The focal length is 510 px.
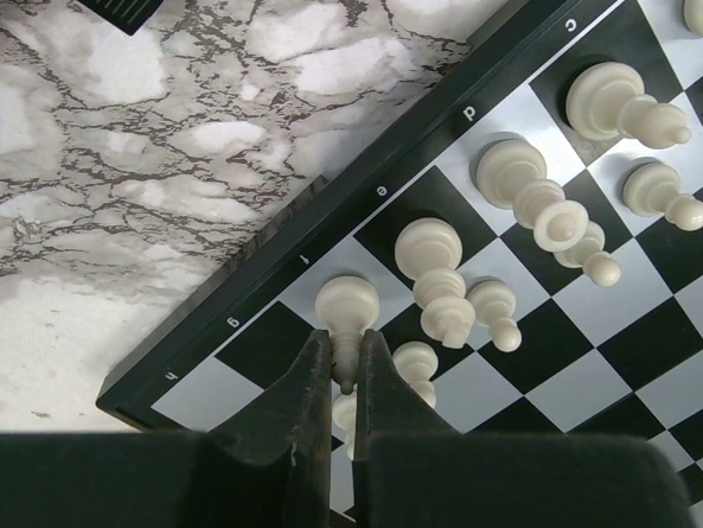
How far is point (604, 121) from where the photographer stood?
0.422 ft

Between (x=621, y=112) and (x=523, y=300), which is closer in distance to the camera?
(x=621, y=112)

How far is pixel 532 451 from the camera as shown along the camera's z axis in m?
0.033

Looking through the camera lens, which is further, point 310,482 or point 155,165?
point 155,165

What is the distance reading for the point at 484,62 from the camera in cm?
13.1

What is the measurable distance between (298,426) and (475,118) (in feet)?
0.313

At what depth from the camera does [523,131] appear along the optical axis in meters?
0.139

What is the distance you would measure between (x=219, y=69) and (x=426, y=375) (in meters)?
0.113

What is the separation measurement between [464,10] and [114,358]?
0.540 ft

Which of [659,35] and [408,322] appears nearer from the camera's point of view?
[659,35]

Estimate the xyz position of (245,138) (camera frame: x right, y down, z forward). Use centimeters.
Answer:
(-3.1, -3.7, 15.3)

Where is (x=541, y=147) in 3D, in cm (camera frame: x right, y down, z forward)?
(5.3, -3.2, 14.2)

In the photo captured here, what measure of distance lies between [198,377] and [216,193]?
0.063 meters

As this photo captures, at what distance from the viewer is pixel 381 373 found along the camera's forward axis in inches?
4.19

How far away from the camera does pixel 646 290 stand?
0.169m

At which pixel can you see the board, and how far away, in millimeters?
(260, 277), 157 millimeters

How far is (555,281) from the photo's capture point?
16.5 centimetres

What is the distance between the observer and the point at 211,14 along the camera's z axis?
136 mm
